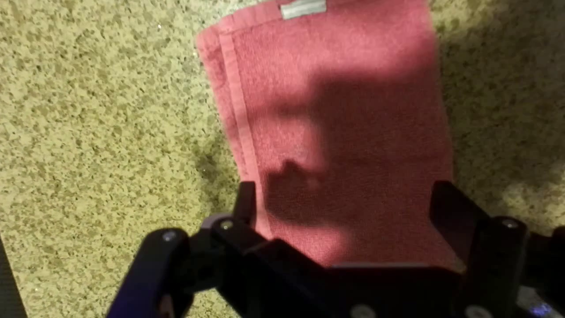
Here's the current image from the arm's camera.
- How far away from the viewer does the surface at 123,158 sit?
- 253 mm
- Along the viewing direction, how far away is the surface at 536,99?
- 217 mm
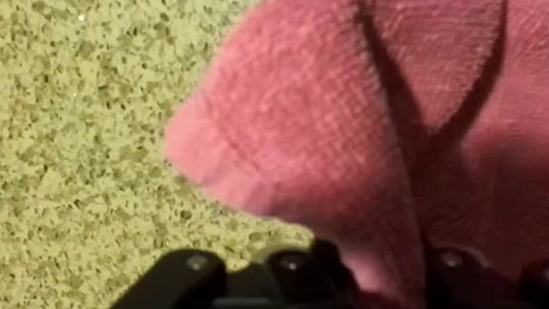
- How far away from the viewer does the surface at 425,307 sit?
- 132 mm
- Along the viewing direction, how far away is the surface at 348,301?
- 106 mm
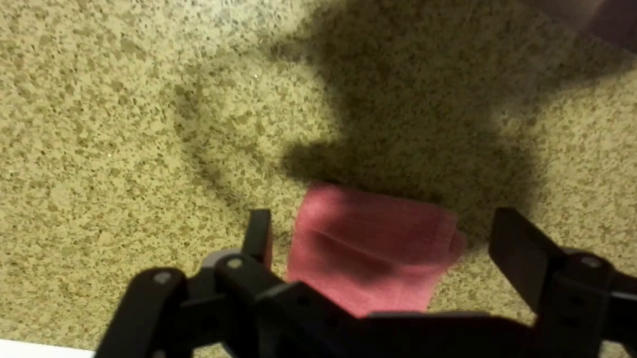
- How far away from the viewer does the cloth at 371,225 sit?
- 322 mm
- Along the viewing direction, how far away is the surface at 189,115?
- 298 mm
